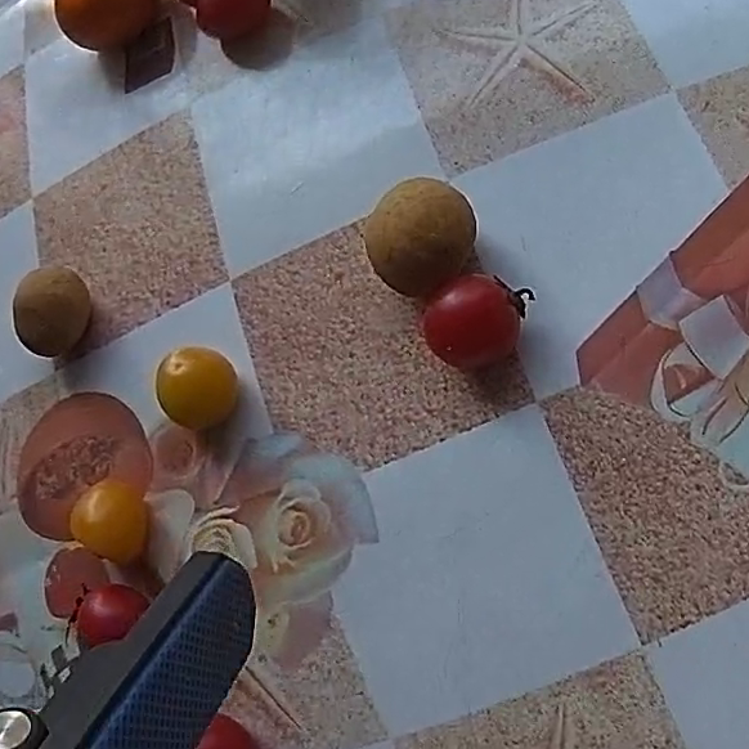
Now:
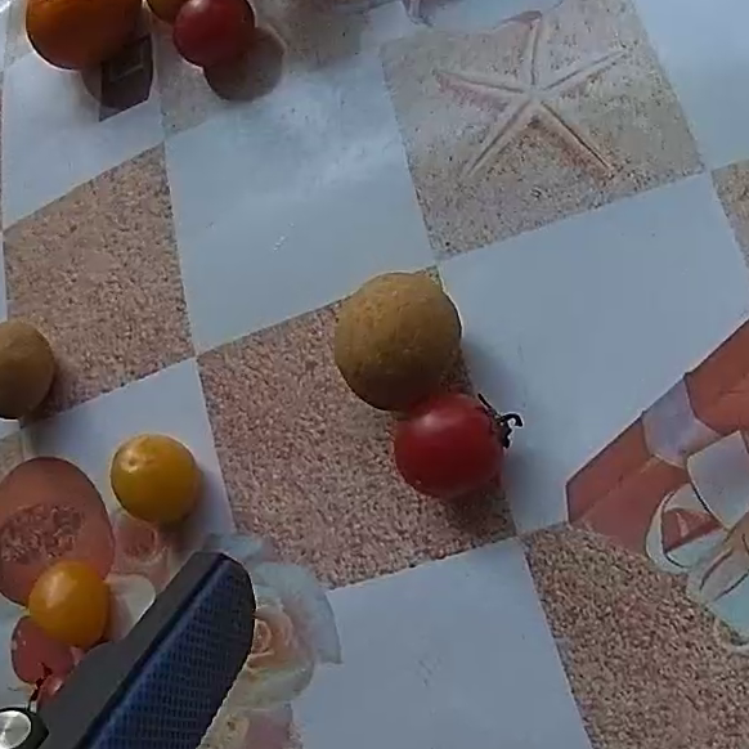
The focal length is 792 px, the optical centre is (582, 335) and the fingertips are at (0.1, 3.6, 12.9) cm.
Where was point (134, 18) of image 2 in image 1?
[155, 3]
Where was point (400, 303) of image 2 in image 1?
[424, 196]
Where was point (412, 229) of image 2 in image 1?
[424, 154]
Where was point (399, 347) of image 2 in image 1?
[425, 232]
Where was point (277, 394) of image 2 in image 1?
[308, 304]
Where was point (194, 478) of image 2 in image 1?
[233, 384]
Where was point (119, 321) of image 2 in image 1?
[154, 260]
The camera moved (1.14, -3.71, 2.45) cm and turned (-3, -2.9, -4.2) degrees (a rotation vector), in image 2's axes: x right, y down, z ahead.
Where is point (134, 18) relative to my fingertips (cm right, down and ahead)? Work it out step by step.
In image 1: (155, 3)
Lens distortion: noticeable, but triangulation still works here
With the camera's turn undone = (155, 3) rotated by (3, 2.9, 4.2) degrees = (222, -67)
Disparity in x = 222 - 134 = 88 px
Pixels from centre = 222 - 582 = -360 px
Depth = (focal length * move right - pixels from centre * move ahead) / disparity = (792 * 1.14 - (-360) * 2.45) / 88 = (902.88 - (-882)) / 88 = 1784.88 / 88 = 20.3 cm
Right of the camera ≈ -13.9 cm
Down from the camera ≈ -9.8 cm
Offset = (right, down, depth) - fingertips = (-13.9, -9.8, 20.3) - (0.1, 3.6, 12.9) = (-14.0, -13.4, 7.4) cm
Between the fingers? no
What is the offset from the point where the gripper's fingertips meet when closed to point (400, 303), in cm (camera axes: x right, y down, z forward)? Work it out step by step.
In image 1: (424, 196)
Lens distortion: small
With the camera's turn undone = (424, 196) rotated by (3, 2.9, 4.2) degrees = (476, 144)
Disparity in y = 144 - 303 = -159 px
Pixels from centre = 144 - 335 = -191 px
Depth = (focal length * move down - pixels from centre * move ahead) / disparity = (792 * (-3.71) - (-191) * 2.45) / (-159) = (-2938.32 - (-467.95)) / (-159) = -2470.37 / (-159) = 15.5 cm
Right of the camera = (x - centre x) * depth / focal length = (400 - 582) * 15.5 / 792 = -3.6 cm
Down from the camera = (y - centre y) * depth / focal length = (303 - 335) * 15.5 / 792 = -0.6 cm
Offset = (right, down, depth) - fingertips = (-3.6, -0.6, 15.5) - (0.1, 3.6, 12.9) = (-3.7, -4.2, 2.6) cm
Between the fingers? no
